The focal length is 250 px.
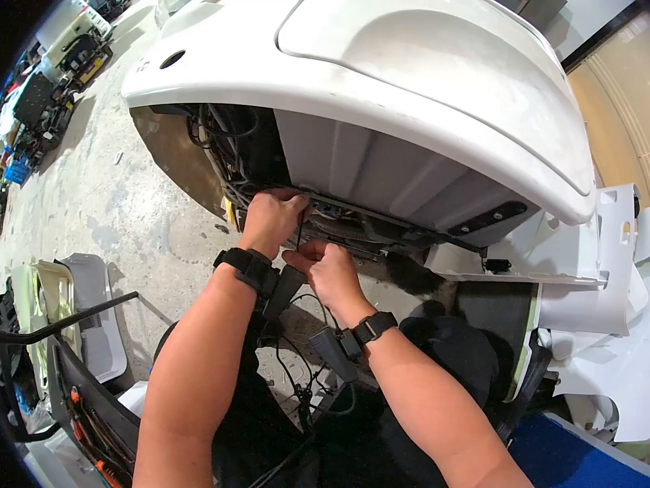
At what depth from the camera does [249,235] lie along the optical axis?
267 mm

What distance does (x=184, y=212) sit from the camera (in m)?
0.74

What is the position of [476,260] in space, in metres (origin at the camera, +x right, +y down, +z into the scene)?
(0.394, 0.040, 0.568)

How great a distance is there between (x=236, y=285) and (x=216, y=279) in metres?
0.02

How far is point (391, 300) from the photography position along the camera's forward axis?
74.0 centimetres

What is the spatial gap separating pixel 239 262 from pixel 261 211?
0.223 feet

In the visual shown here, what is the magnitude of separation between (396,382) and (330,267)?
15.6 cm

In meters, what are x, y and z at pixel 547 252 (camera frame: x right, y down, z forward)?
(0.532, 0.011, 0.430)

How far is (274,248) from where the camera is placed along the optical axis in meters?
0.29

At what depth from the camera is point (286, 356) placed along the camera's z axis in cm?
70.0

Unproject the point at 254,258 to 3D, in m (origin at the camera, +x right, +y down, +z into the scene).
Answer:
(-0.075, 0.015, 0.259)

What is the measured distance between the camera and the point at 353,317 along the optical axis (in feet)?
0.91

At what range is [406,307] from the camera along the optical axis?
0.74m

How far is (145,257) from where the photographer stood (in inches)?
28.63

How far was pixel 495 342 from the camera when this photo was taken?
1.687ft

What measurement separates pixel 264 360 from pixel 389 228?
0.57 meters

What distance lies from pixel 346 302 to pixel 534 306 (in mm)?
545
